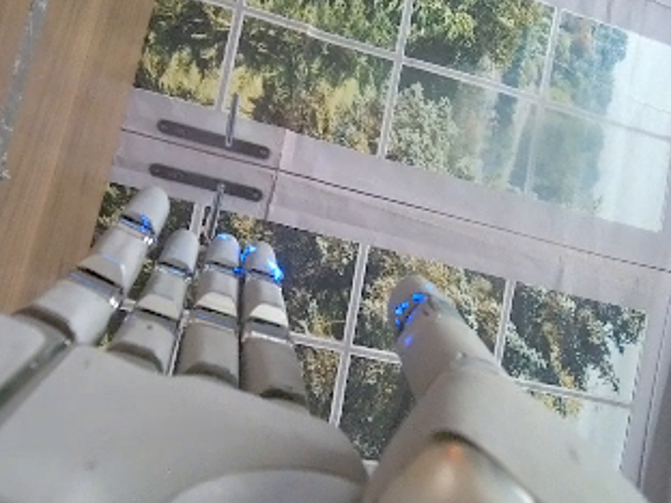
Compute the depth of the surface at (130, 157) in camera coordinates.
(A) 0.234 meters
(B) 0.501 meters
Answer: B
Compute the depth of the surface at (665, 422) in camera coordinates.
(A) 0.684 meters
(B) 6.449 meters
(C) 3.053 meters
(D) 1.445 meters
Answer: A
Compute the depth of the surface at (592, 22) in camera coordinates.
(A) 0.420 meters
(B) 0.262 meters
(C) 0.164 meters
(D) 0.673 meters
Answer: D
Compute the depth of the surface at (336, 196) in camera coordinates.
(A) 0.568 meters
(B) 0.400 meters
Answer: A
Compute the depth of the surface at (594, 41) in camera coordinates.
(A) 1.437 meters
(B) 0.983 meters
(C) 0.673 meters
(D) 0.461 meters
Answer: C
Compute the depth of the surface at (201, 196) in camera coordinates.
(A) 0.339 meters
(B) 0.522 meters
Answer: B
